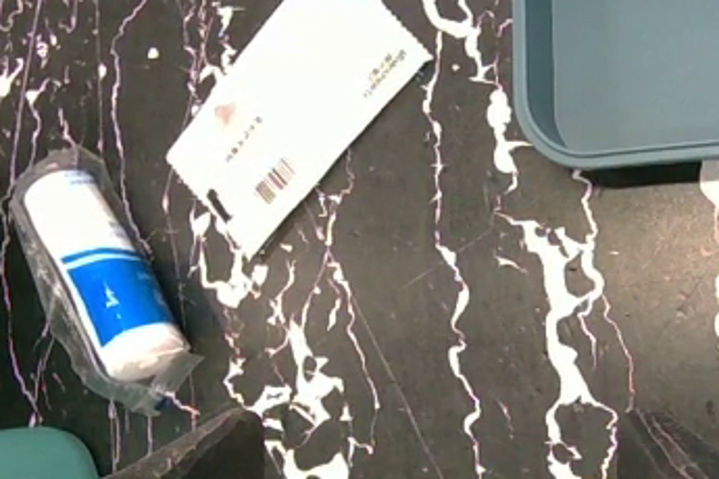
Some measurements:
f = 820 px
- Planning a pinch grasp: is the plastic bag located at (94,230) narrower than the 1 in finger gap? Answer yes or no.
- No
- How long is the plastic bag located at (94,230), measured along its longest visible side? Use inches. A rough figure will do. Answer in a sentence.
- The physical length of the plastic bag located at (94,230) comes to roughly 4 in.
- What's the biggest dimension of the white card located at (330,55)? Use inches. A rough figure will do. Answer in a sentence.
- In real life, the white card located at (330,55) is about 4 in long.
